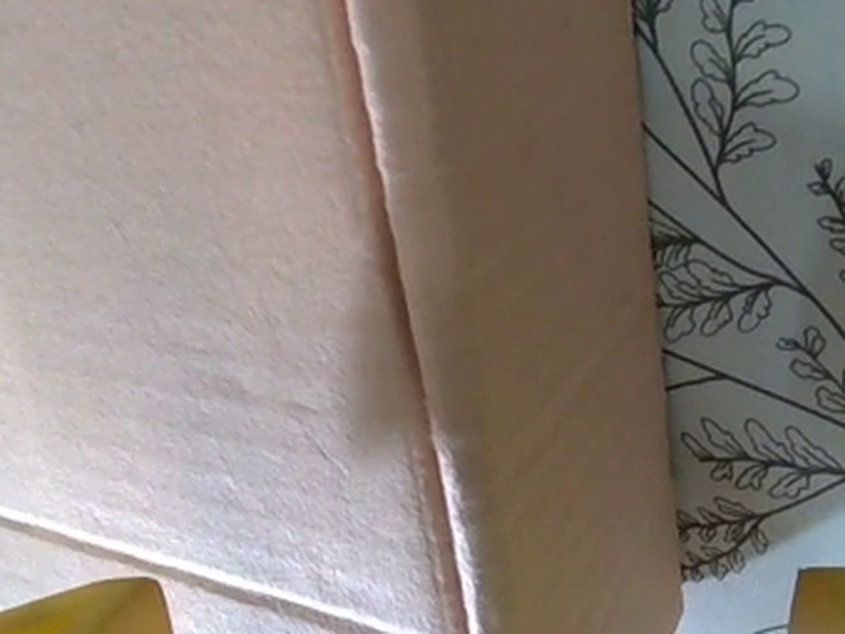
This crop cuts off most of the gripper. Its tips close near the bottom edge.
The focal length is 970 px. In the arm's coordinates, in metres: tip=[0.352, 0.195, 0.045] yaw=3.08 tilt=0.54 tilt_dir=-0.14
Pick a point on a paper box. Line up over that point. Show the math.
Paper box: pixel (160, 95)
Spot straight below the gripper: (481, 620)
Error right in the image ~ -0.028 m
Error up in the image ~ 0.049 m
Image right, in the arm's axes = (cos(yaw), sin(yaw)) = (cos(3.08), sin(3.08)) = (-0.998, 0.062)
Image up, in the arm's axes = (-sin(yaw), cos(yaw)) = (-0.062, -0.998)
Move = error right * image right + error up * image up = -0.028 * (-0.998, 0.062) + 0.049 * (-0.062, -0.998) = (0.025, -0.051) m
Goal = tip + move = (0.352, 0.195) + (0.025, -0.051) = (0.377, 0.144) m
Length of the move = sqrt(0.025**2 + (-0.051)**2) = 0.057 m
Lined up before moving (within 0.02 m)? 0.057 >= 0.02, so no
